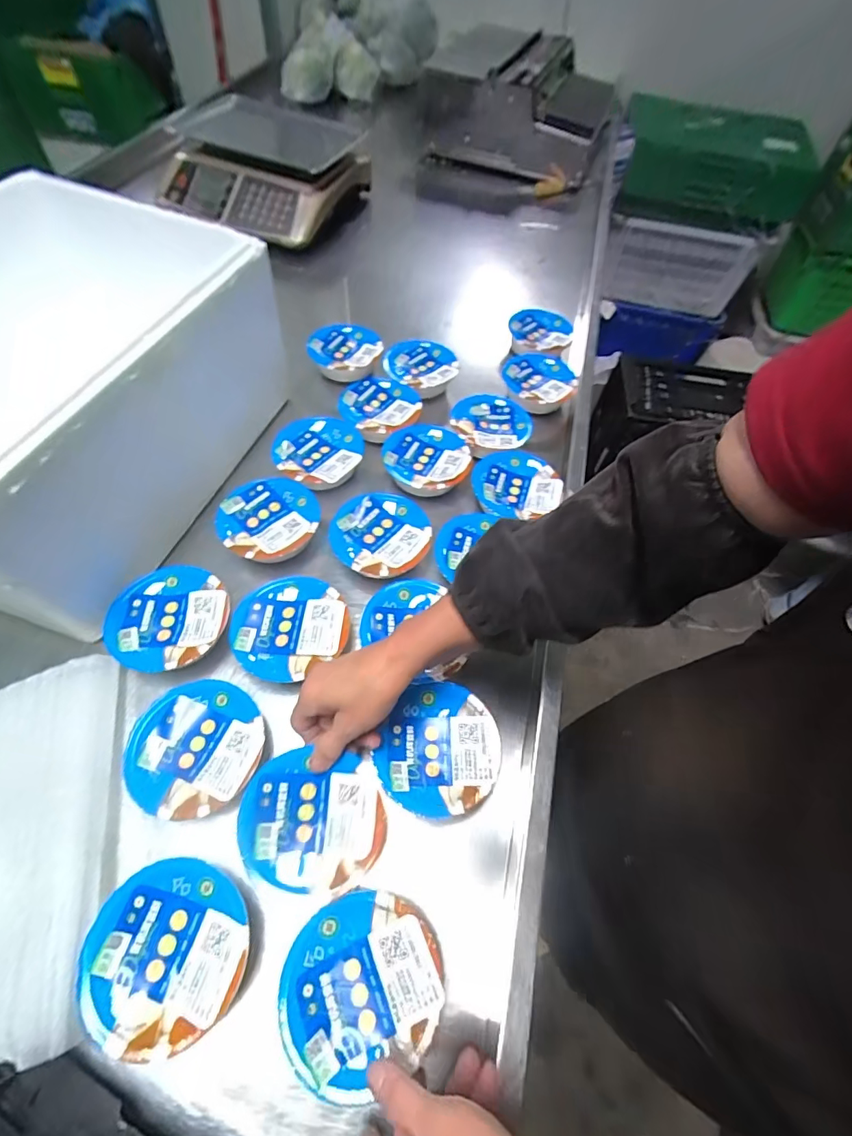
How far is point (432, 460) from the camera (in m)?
0.607
